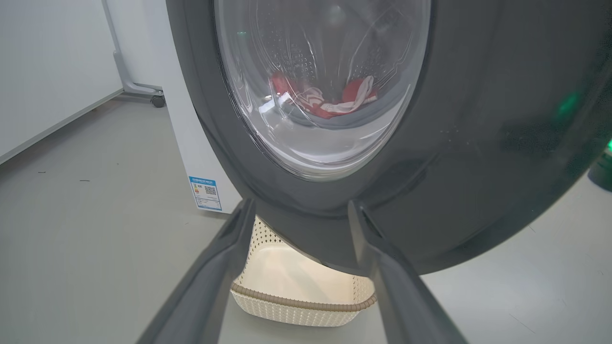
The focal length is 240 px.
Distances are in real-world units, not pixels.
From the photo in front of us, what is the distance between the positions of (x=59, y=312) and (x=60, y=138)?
74.3cm

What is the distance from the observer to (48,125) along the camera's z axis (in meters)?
0.773

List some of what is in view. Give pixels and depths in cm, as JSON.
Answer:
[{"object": "basket", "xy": [296, 301], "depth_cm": 33.5}, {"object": "wheeled stand leg", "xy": [143, 91], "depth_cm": 99.7}, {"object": "white washing machine", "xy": [184, 133], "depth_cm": 47.1}, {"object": "white wall panel", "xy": [47, 72], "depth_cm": 71.9}, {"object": "blue label", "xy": [206, 193], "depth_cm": 57.2}]

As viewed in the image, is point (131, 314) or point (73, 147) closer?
point (131, 314)

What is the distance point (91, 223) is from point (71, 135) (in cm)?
52.2

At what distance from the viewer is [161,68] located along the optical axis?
0.392 m

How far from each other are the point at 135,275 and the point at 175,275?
83mm

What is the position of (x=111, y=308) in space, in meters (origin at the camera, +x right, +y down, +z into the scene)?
(-0.366, 0.262, 0.435)

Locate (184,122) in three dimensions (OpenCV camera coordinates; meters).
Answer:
(-0.231, -0.093, 0.454)

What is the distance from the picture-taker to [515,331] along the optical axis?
46.1 cm

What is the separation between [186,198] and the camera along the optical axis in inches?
26.37

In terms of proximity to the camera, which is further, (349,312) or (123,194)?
(123,194)

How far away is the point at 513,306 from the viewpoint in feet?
1.651

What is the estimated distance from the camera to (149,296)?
1.507 feet

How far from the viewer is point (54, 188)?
66.5 centimetres

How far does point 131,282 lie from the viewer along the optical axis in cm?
47.8

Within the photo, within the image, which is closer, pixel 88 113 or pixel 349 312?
pixel 349 312

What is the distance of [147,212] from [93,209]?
0.148 m
